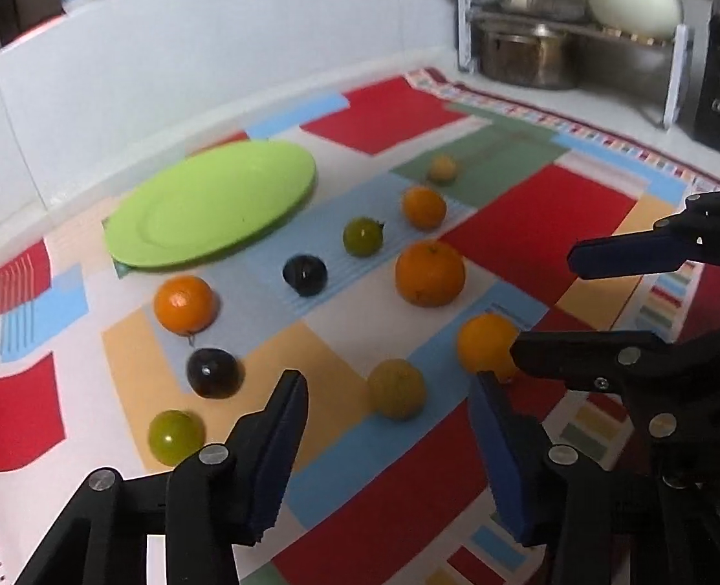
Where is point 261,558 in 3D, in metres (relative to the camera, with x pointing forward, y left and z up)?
(0.142, 0.045, -0.116)

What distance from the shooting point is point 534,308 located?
0.738 ft

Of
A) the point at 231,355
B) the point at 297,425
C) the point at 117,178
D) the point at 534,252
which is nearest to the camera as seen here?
the point at 297,425

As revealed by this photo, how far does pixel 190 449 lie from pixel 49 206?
1.259ft

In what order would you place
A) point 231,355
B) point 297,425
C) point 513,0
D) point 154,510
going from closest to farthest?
point 154,510 → point 297,425 → point 231,355 → point 513,0

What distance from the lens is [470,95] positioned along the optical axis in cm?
53.5

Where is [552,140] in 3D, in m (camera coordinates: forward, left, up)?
(0.398, -0.221, 0.177)

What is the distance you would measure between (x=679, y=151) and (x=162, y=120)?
66.4 centimetres

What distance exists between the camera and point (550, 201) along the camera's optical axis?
306 millimetres

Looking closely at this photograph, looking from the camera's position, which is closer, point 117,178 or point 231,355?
point 231,355

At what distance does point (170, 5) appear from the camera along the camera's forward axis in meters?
0.33

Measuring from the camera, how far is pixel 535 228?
0.28 meters

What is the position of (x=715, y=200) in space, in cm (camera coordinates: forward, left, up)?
(11.1, -14.6, 3.7)

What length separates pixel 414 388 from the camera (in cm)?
17.6

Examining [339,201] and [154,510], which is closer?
[154,510]

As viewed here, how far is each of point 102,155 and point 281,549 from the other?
1.484ft

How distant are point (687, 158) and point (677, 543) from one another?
1.723 feet

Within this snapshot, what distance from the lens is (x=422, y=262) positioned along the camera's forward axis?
0.22 m

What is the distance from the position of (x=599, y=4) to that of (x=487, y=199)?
42.2 cm

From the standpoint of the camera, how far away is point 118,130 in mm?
380

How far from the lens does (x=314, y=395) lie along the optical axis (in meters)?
0.20

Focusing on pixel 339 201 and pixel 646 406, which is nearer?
pixel 646 406

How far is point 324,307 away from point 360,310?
0.077 feet
